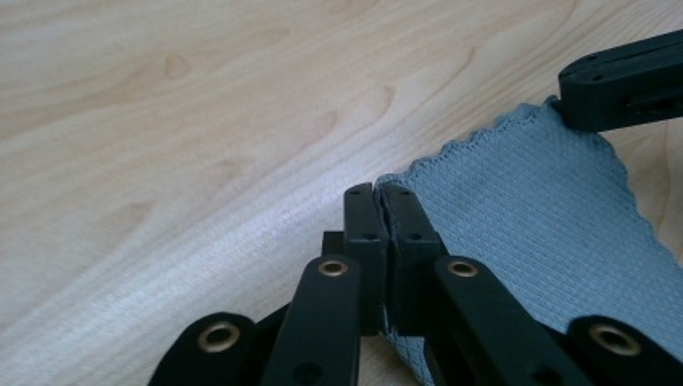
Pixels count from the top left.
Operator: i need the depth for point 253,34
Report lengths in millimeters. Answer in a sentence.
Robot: I'd say 174 millimeters.
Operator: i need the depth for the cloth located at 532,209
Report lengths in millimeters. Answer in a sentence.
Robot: I'd say 134 millimeters.
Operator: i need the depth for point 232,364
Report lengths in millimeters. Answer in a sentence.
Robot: I'd say 53 millimeters.
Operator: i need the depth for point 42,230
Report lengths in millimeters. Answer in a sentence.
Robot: I'd say 114 millimeters.
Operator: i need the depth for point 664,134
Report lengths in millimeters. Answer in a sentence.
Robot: I'd say 186 millimeters.
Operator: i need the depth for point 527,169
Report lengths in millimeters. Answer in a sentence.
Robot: I'd say 141 millimeters.
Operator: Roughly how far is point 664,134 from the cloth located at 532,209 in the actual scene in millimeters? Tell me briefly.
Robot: Roughly 118 millimeters.
